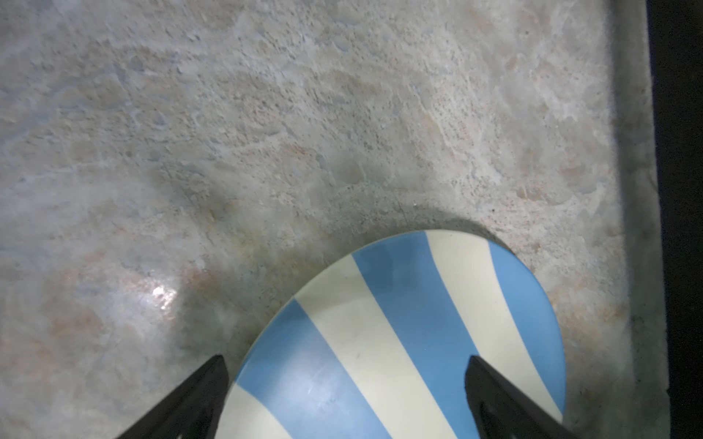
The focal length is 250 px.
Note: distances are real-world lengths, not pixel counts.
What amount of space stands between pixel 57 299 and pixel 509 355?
213mm

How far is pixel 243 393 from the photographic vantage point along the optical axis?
0.099 metres

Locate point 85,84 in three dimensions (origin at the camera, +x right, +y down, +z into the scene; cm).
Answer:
(-9.0, -4.6, 8.5)

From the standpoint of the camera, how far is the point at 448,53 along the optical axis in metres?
0.126

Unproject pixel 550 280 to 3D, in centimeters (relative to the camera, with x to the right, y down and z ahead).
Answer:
(13.2, 3.3, 16.0)

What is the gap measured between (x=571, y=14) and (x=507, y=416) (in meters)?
0.206

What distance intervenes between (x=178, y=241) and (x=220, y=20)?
0.082 meters

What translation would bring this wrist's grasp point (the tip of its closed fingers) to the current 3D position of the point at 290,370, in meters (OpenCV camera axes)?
(-0.023, 0.007, 0.012)

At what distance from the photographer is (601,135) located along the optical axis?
0.536 feet

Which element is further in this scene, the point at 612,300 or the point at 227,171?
the point at 612,300

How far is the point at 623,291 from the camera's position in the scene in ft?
0.600

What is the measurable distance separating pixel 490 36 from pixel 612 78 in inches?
4.03

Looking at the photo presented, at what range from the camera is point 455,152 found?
13.1 centimetres

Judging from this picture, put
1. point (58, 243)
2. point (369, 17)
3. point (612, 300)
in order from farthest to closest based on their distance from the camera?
1. point (612, 300)
2. point (369, 17)
3. point (58, 243)

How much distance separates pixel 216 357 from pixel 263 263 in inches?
1.41

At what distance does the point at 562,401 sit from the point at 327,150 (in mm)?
206

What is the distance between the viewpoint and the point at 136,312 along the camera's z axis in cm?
9.5

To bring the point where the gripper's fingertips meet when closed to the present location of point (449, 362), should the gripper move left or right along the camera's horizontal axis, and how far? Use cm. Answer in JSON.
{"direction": "right", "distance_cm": 5.6}

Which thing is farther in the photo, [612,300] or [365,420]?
[612,300]

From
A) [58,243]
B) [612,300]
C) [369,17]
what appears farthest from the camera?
[612,300]

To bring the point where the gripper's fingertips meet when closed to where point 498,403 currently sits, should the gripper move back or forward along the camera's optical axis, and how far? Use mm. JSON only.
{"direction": "back", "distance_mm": 19}

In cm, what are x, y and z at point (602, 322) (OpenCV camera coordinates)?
(18.6, 6.6, 17.9)

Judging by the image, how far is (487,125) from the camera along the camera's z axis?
0.447 feet

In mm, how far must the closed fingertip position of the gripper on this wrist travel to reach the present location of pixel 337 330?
19

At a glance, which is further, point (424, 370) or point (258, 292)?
point (424, 370)

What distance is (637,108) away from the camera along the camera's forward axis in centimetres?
17.1

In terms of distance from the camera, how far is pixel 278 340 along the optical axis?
0.103 m
